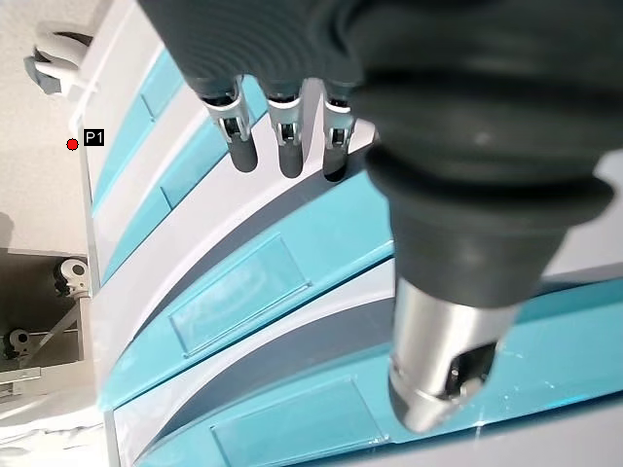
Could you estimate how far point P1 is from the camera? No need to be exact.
About 76 cm from the camera.

